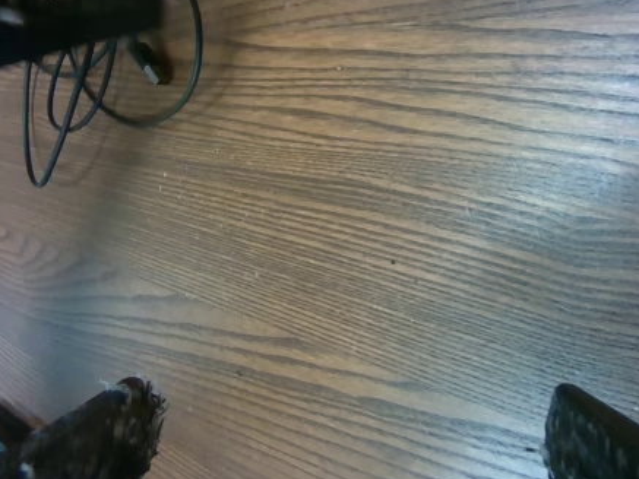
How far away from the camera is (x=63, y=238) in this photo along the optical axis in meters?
0.414

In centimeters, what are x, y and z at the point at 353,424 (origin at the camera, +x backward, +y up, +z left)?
(-25.3, -9.9, -1.8)

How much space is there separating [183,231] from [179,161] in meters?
0.045

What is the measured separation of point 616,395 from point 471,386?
58 millimetres

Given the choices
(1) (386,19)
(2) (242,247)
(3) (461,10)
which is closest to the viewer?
(3) (461,10)

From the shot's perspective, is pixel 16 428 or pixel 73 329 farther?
pixel 16 428

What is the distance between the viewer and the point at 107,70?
0.342 metres

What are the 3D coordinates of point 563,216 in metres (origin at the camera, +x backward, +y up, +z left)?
(-0.175, 0.009, -0.094)

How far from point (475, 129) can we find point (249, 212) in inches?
5.47

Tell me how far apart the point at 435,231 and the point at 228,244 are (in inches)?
5.29

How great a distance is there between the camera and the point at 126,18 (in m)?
0.224

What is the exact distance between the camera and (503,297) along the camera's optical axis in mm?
194

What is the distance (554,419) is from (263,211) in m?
0.203

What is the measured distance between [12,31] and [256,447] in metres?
0.252

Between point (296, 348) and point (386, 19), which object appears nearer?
point (386, 19)

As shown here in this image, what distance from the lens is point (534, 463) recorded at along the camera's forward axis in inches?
7.69

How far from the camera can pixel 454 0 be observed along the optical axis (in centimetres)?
18.9

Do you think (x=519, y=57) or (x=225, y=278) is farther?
(x=225, y=278)

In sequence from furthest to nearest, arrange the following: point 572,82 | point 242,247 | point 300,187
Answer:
1. point 242,247
2. point 300,187
3. point 572,82

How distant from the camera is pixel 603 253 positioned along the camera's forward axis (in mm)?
169

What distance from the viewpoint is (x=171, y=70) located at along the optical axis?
0.302 metres

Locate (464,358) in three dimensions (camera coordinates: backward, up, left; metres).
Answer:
(-0.209, -0.053, -0.065)

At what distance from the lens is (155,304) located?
0.347 m
